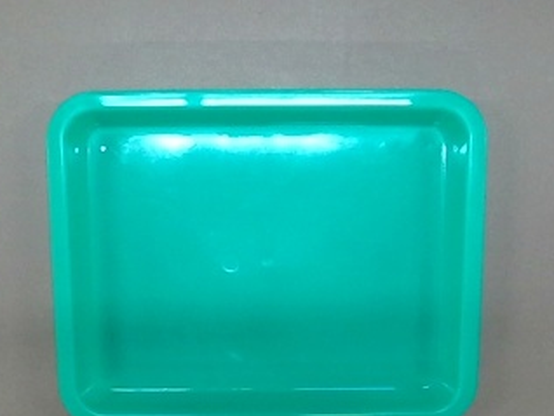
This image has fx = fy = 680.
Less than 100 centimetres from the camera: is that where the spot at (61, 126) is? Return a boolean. true
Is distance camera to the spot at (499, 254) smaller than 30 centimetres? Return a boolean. false
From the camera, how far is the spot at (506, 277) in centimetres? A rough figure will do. 56
